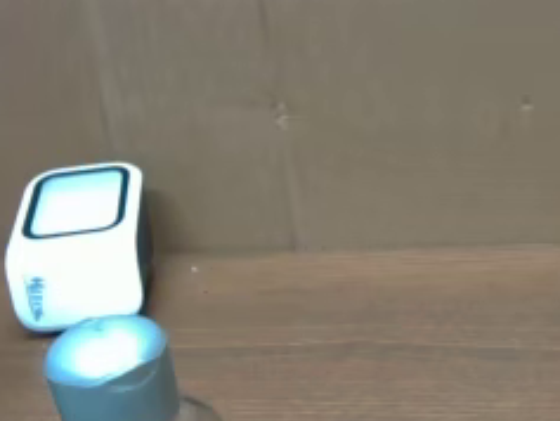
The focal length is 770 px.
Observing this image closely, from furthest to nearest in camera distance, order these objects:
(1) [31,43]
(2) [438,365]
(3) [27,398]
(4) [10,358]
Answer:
(1) [31,43], (4) [10,358], (3) [27,398], (2) [438,365]

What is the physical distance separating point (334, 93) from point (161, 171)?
16.6 centimetres

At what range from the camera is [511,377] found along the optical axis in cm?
43.9

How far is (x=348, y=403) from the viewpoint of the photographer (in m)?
0.442

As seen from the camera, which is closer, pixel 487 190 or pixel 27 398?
pixel 27 398

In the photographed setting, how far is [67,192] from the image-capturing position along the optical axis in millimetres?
615

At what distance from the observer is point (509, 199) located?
0.603 metres

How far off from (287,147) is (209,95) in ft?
0.243

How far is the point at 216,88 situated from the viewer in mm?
634

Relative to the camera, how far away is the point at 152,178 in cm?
68.0

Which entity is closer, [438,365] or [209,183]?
[438,365]

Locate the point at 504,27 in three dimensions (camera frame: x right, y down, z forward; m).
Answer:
(0.166, -0.135, 0.556)

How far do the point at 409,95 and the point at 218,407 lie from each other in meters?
0.282

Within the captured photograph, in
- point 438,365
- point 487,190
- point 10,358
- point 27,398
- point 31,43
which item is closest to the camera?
point 438,365

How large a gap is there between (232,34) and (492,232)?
0.851ft

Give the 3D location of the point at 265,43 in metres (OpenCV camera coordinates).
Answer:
(-0.008, -0.128, 0.610)

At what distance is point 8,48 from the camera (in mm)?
669

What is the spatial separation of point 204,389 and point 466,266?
0.758 ft

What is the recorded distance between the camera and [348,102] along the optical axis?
0.609 metres

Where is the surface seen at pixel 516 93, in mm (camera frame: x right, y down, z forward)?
(180, -89, 571)

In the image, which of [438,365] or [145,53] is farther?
[145,53]

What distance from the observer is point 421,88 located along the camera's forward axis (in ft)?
1.934

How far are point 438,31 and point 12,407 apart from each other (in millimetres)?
387
